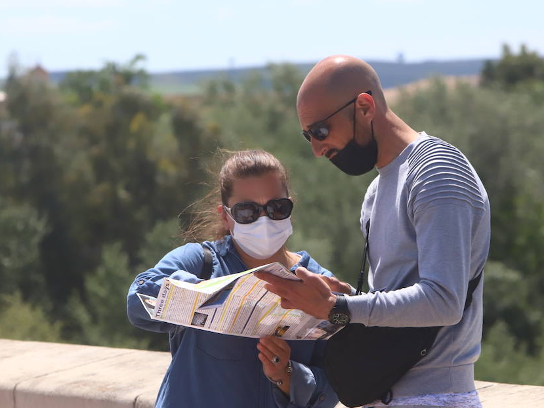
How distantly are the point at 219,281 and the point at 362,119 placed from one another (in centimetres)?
61

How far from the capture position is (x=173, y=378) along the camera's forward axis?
5365 millimetres

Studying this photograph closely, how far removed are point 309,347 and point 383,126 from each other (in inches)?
26.7

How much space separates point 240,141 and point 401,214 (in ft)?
6.93

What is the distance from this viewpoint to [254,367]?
17.7 ft

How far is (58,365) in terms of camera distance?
7949 mm

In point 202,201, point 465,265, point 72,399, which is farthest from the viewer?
point 72,399

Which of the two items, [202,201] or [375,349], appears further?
[202,201]

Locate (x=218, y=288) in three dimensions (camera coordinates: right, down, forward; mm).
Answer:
(-115, 181, 4693)

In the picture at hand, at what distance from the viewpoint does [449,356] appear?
505 cm

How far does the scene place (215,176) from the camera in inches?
228

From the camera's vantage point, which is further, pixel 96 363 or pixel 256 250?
pixel 96 363

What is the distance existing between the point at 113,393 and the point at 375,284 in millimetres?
2041

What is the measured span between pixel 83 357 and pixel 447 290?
3747mm

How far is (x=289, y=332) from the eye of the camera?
5117 mm

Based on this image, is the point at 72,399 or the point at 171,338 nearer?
the point at 171,338

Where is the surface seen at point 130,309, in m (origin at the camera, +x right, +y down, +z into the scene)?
(-0.35, 0.26, 5.36)

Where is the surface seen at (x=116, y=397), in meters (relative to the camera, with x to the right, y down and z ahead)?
(-0.49, 0.61, 6.93)

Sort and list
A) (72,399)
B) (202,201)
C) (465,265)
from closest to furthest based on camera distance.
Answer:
(465,265), (202,201), (72,399)

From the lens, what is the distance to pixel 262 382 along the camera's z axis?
17.6 feet

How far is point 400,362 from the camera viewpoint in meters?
4.93

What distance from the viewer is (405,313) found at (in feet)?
15.2

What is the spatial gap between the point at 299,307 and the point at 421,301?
0.30 meters
